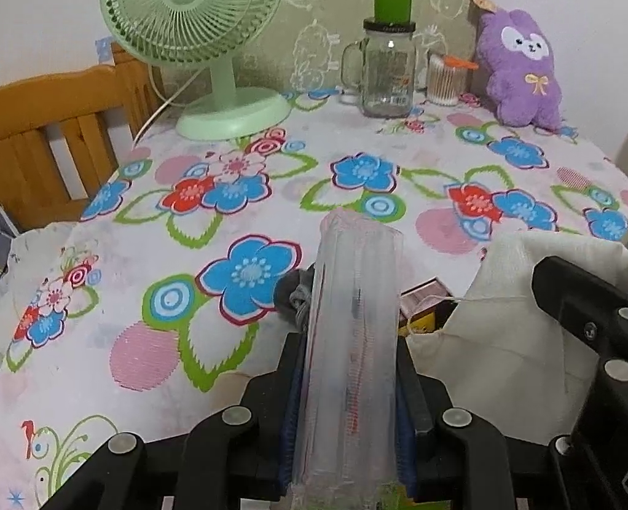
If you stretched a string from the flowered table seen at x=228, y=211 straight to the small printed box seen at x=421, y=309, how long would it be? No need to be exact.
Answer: around 0.23 m
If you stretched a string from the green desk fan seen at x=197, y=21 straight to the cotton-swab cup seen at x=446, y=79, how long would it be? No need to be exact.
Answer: around 0.38 m
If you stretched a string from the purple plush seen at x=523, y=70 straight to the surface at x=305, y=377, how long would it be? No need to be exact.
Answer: around 0.58 m
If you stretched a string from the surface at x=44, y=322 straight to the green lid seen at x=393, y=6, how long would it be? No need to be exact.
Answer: around 0.53 m
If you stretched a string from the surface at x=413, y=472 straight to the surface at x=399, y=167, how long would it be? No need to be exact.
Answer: around 0.38 m
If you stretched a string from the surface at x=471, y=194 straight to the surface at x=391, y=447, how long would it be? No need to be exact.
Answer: around 0.34 m
